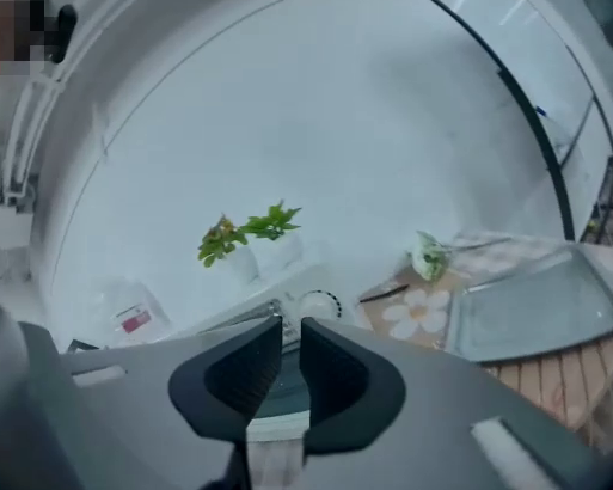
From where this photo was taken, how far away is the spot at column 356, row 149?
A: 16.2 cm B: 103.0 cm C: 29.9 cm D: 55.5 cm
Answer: D: 55.5 cm
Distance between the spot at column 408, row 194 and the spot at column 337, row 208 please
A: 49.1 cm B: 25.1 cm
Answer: B: 25.1 cm
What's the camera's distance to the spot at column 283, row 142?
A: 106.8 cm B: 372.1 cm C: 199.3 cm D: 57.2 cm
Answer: D: 57.2 cm
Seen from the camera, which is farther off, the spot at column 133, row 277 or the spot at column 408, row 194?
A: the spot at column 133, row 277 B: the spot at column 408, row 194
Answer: A: the spot at column 133, row 277
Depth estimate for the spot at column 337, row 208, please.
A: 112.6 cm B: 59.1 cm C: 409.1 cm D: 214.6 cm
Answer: B: 59.1 cm
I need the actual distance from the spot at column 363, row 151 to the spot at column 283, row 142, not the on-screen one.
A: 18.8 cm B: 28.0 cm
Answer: B: 28.0 cm
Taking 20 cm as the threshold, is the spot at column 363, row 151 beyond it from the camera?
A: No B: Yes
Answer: B: Yes
